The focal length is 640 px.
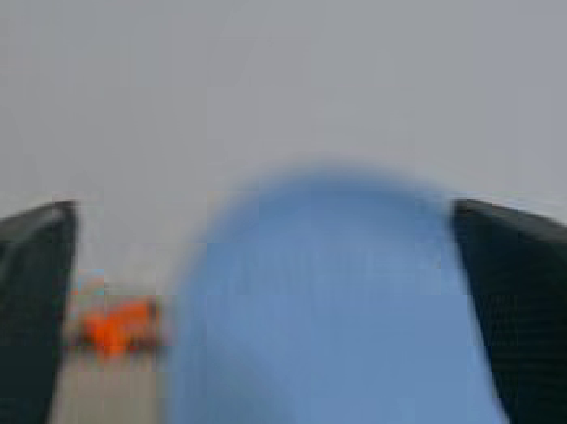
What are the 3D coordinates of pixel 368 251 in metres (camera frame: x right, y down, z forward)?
(0.025, 0.012, 0.201)

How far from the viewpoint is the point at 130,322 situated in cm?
54.0

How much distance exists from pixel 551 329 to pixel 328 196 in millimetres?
120

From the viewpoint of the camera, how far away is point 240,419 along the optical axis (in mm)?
152

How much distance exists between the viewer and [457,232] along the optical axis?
106mm

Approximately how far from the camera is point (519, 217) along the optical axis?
9.4 cm

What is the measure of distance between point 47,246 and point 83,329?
456 mm

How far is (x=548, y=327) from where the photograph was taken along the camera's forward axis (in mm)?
82

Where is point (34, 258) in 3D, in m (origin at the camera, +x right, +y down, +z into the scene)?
(-0.032, 0.006, 0.080)

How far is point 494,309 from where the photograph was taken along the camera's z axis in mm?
95

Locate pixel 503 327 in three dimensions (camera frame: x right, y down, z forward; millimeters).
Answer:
(30, 16, 93)

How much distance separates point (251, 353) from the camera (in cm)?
16.1

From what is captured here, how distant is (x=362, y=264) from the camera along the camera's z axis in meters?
0.197

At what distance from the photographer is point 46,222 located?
0.281ft
